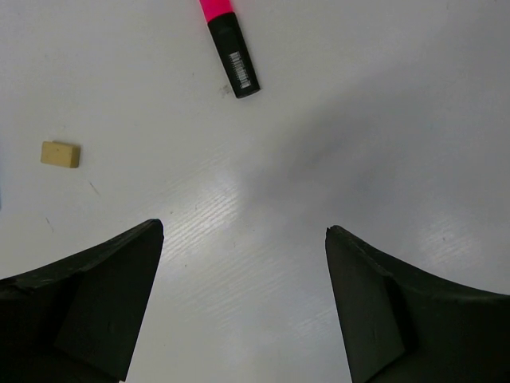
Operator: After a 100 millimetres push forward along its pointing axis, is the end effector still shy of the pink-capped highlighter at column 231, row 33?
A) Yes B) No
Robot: A
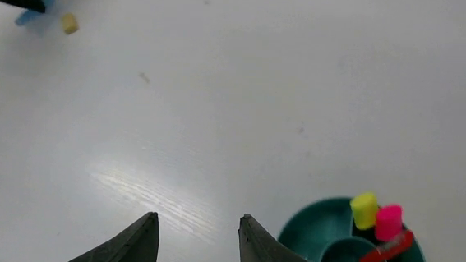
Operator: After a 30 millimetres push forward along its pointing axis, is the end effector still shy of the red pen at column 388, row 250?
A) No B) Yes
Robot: B
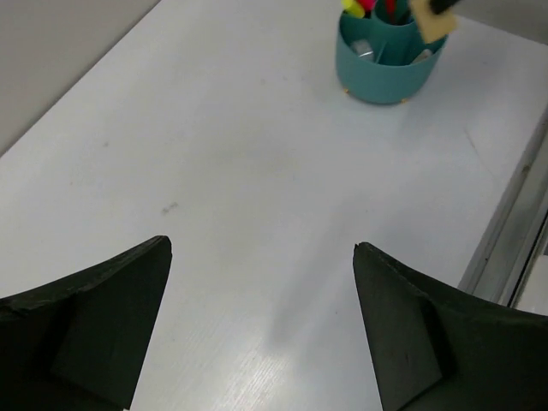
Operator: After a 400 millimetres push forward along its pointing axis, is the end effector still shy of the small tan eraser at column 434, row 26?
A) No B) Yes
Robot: A
